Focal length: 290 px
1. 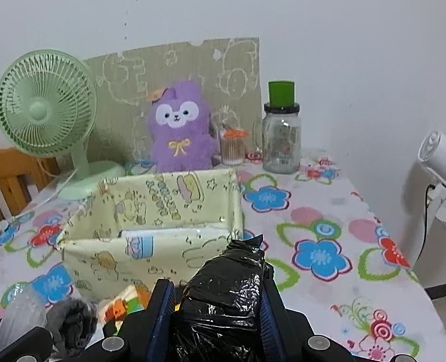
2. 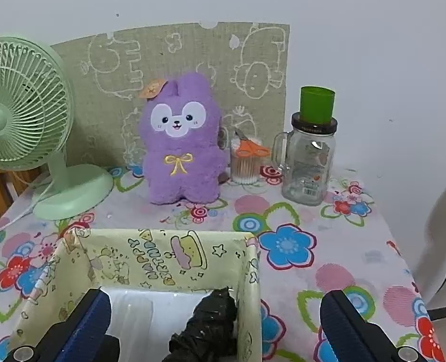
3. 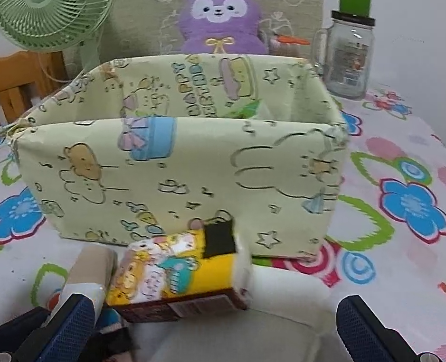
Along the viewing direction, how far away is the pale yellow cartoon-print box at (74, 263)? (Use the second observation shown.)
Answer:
It's 27.2 centimetres away.
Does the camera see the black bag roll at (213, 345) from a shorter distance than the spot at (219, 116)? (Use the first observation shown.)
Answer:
Yep
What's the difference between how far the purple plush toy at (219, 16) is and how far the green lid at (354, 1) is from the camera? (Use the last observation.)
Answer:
Close to 6.9 centimetres.
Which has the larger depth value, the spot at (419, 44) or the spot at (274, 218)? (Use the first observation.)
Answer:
The spot at (419, 44) is farther.
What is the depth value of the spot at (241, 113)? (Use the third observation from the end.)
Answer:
About 69.4 centimetres from the camera.
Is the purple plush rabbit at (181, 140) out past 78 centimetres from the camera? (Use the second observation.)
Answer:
Nope
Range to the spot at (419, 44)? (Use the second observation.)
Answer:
I'd say 44.4 centimetres.
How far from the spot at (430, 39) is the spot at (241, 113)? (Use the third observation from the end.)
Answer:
Looks like 58.2 centimetres.
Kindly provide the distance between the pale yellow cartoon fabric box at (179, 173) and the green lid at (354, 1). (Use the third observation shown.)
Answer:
My estimate is 40.9 centimetres.
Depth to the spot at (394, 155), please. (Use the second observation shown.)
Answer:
The depth is 57.1 centimetres.
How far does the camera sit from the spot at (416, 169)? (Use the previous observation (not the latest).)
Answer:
58.4 centimetres.
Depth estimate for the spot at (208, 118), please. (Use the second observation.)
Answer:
Its depth is about 47.4 centimetres.
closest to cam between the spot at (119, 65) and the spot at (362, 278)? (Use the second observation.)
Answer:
The spot at (362, 278) is closer.
